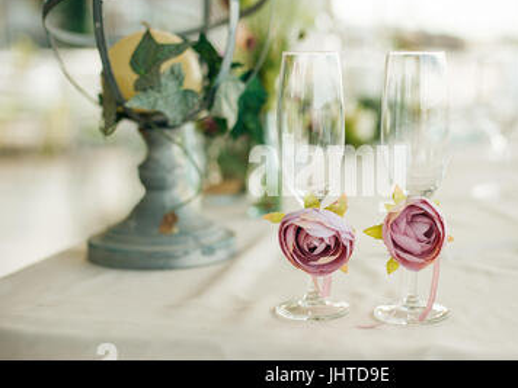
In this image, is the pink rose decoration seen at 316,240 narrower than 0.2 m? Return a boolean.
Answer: true
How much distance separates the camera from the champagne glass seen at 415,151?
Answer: 0.821 m
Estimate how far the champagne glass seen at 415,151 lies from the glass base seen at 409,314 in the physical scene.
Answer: 0.138 m
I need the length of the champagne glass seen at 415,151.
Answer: 0.224 m
